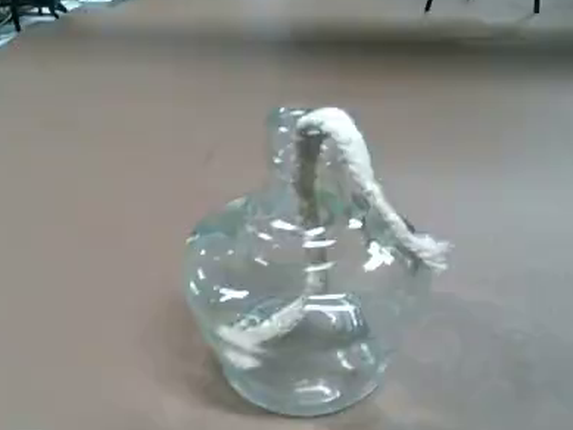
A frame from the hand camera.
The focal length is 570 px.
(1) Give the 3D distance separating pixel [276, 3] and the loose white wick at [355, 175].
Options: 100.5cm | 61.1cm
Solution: 61.1cm
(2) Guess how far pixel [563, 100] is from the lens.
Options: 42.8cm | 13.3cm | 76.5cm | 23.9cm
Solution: 42.8cm
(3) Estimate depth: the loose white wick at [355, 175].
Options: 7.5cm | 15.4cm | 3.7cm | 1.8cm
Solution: 15.4cm
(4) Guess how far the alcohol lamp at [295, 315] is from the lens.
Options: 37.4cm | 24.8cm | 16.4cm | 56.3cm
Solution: 16.4cm
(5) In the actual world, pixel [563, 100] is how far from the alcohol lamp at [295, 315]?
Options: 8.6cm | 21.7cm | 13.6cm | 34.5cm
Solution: 34.5cm
